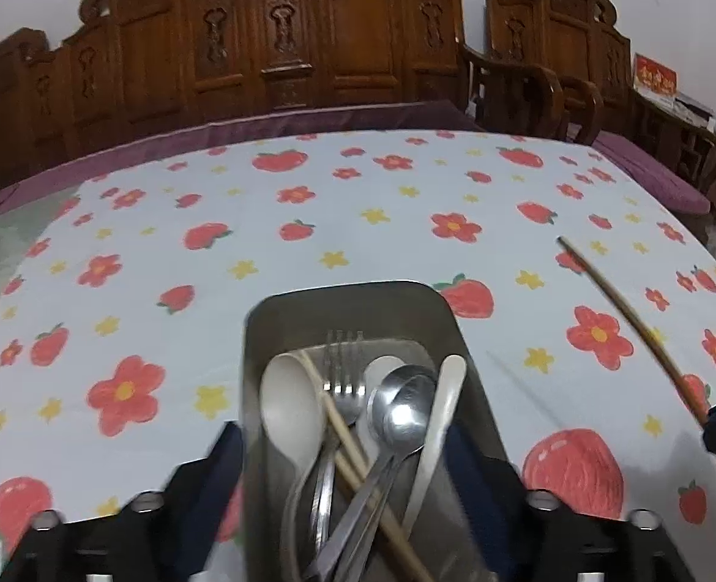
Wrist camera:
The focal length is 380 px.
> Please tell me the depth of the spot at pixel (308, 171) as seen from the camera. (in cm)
48.4 cm
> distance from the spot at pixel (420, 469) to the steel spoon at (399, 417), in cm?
3.0 cm
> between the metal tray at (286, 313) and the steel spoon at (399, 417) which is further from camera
The metal tray
